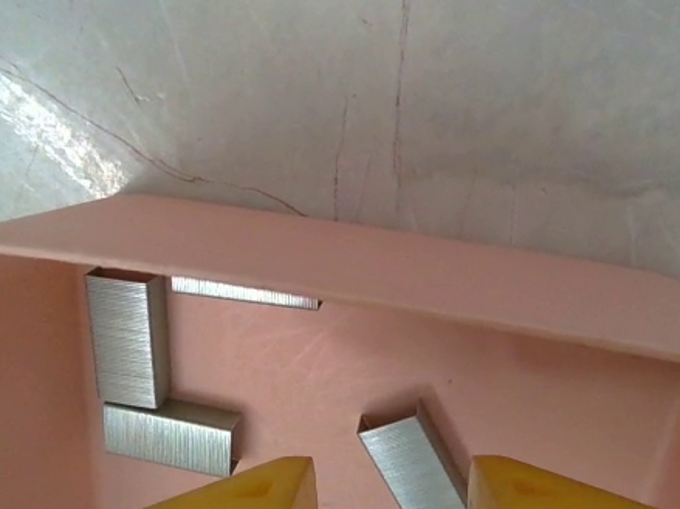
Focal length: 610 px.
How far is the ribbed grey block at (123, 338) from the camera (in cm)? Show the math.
Actual span ≈ 1.4 cm
Opposite edges: (94, 340), (168, 336)
Span in pixels = √((168 − 94)² + (340 − 336)²) = 74 px
Distance = focal length × actual span / span in pixels = 610 × 1.4 / 74 = 11.5 cm
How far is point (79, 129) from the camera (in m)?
0.11
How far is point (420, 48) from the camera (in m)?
0.09
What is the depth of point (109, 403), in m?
0.12
